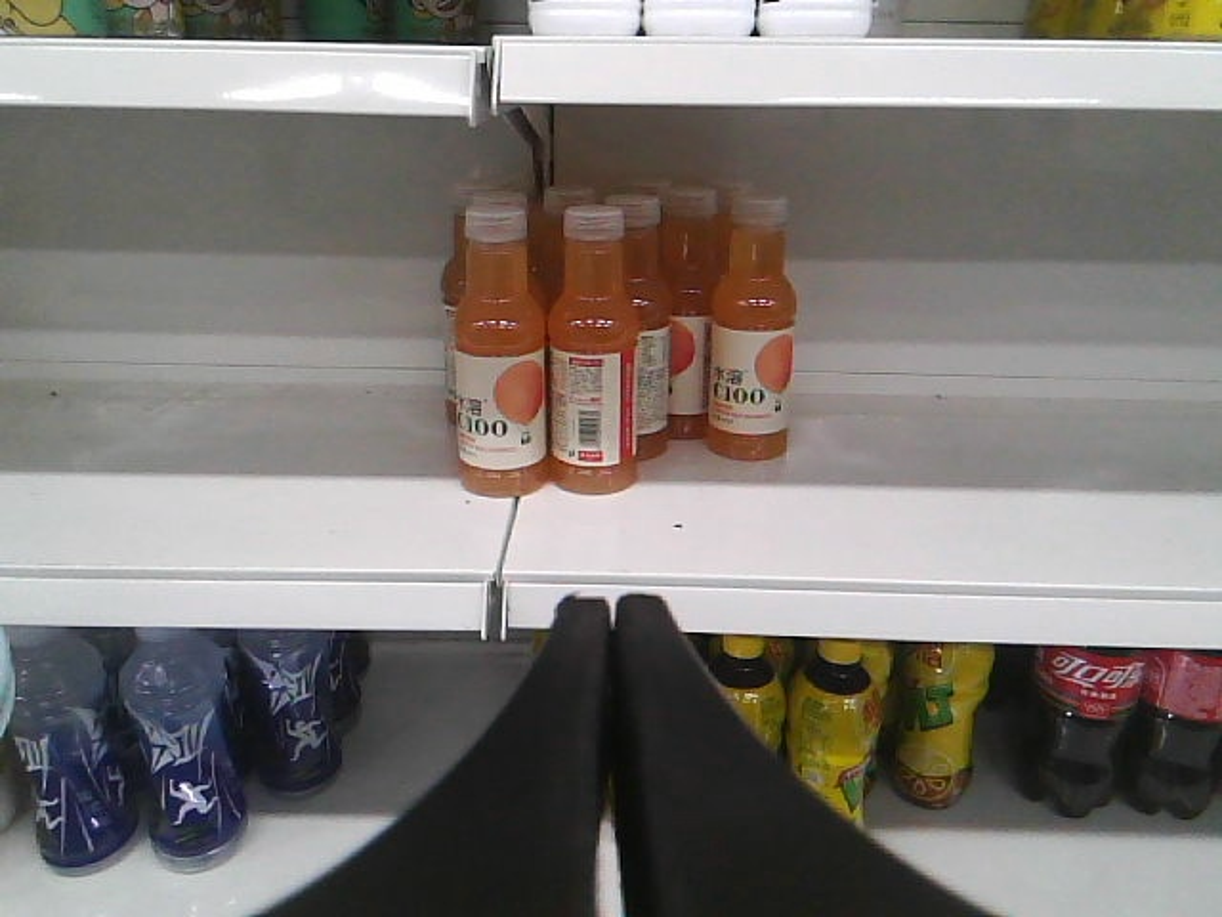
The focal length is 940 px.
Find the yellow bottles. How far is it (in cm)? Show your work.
Position in the image: (835, 717)
Opposite edges: (788, 720), (878, 734)
Apparent size = √((878 − 788)² + (734 − 720)²) = 91 px
Actual size ≈ 6.5 cm
Distance from the camera = focal length × actual size ÷ apparent size = 940 × 6.5 ÷ 91 = 67.1 cm
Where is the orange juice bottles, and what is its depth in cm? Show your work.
Position in the image: (594, 344)
Opposite edges: (593, 205), (593, 493)
Apparent size = 493 − 205 = 288 px
Actual size ≈ 19.9 cm
Distance from the camera = focal length × actual size ÷ apparent size = 940 × 19.9 ÷ 288 = 65.0 cm
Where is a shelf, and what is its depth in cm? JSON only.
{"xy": [860, 554], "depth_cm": 59.6}
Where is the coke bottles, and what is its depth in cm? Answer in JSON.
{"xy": [1089, 726], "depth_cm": 74.9}
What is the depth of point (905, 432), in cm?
78.5
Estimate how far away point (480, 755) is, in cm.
8.0
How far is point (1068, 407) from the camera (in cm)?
84.7
